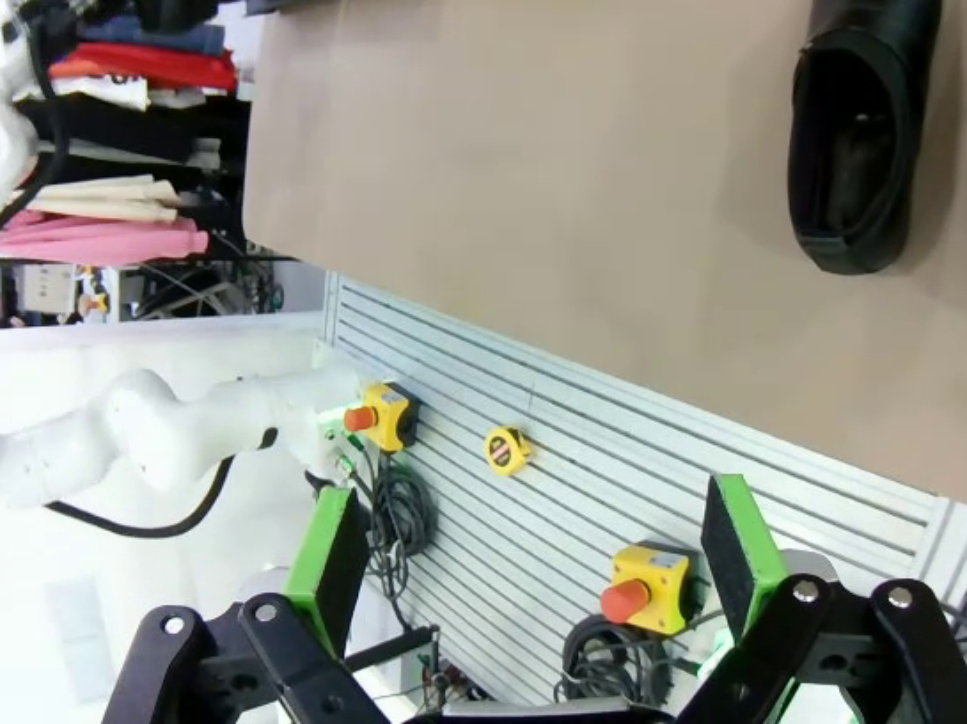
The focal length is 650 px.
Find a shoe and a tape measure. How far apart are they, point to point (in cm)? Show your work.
Shoe: at (875, 13), depth ≈ 28.7 cm
Tape measure: at (506, 444), depth ≈ 80.2 cm
Offset in the image plane ≈ 39.0 cm
Depth offset = 80.2 - 28.7 = 51.5 cm
Straight-line distance = √(offset in the image plane² + depth offset²) = √(39.0² + 51.5²) = 64.6 cm
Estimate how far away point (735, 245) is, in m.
0.445
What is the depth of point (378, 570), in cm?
101.5
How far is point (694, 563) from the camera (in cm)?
63.0
